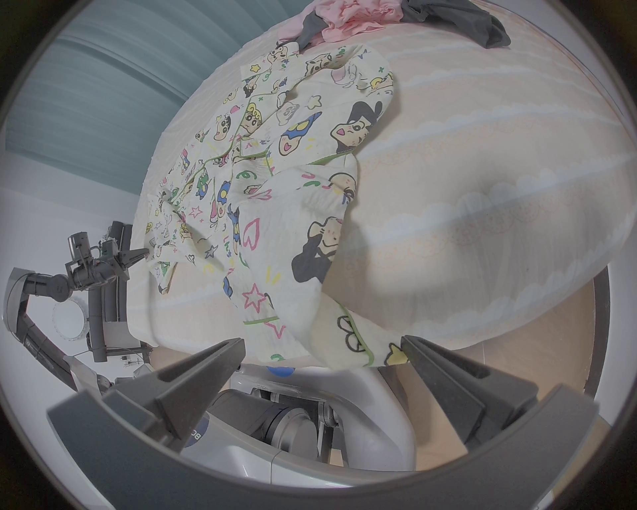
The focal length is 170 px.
The camera depth at pixel (342, 262) is 0.133 meters.
The camera is separated from pixel (261, 200) by 0.127 meters.
The vector from pixel (261, 200) to pixel (207, 294) has a length of 0.161 meters.
The distance separating pixel (442, 218) and pixel (281, 214) is roughly 0.112 meters.
Between pixel (207, 294) and pixel (281, 214), the one that comes first in depth is pixel (281, 214).
